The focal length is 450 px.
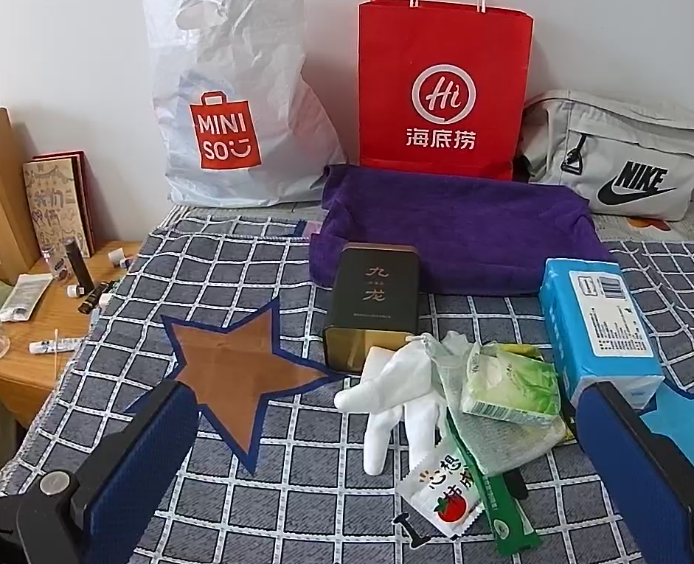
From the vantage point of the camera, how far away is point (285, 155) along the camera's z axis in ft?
1.82

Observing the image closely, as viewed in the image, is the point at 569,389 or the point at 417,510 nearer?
the point at 417,510

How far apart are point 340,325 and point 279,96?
0.29 meters

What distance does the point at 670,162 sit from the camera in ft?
1.82

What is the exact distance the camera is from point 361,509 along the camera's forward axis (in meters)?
0.31

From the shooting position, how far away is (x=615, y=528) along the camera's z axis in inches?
10.76

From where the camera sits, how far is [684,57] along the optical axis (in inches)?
22.29

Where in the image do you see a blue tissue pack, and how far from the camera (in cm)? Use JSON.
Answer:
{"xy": [599, 323], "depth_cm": 37.0}

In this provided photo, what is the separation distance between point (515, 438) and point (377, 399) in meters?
0.11

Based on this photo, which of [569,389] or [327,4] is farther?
[327,4]

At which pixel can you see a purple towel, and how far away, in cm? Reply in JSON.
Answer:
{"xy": [456, 229], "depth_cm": 57.7}

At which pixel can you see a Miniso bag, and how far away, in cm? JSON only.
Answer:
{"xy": [234, 111], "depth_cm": 50.2}

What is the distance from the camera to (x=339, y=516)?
307 millimetres

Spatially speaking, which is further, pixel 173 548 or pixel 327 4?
pixel 327 4

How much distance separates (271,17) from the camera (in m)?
0.44

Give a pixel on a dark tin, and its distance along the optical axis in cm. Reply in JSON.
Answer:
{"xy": [374, 307], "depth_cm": 39.0}

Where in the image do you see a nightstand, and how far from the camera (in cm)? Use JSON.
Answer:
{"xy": [42, 325], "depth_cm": 68.2}

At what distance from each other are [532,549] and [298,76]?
1.748ft

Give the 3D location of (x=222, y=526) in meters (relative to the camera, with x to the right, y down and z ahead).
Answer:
(-0.097, 0.185, 0.300)

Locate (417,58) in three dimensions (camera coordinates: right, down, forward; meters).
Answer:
(0.087, -0.287, 0.529)

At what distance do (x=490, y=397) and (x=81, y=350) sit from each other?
395 millimetres

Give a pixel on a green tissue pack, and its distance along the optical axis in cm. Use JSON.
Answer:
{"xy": [509, 385], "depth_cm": 32.4}

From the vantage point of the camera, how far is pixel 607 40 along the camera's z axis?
1.894ft
